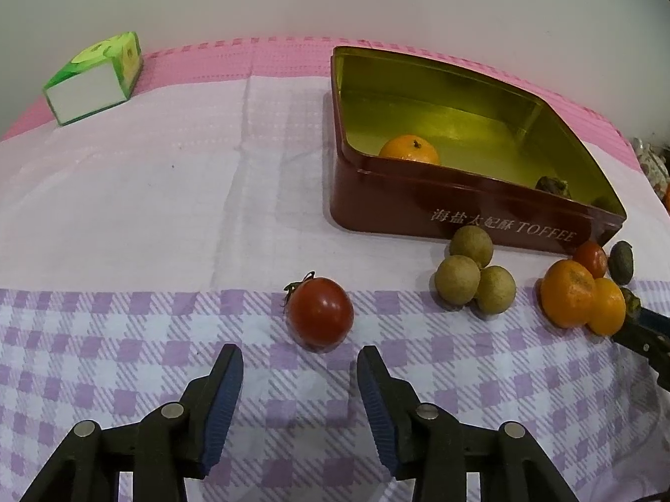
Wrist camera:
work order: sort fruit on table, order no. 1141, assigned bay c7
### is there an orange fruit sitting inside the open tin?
yes, there's an orange fruit inside the tin.

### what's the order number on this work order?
the order number is 1141.

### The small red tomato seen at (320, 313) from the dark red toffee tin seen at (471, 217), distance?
It's about 104 mm.

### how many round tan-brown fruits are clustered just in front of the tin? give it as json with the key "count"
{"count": 3}

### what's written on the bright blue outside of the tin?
it's dark reddish brown, not blue; it says toffee

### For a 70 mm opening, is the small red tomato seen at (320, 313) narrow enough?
yes

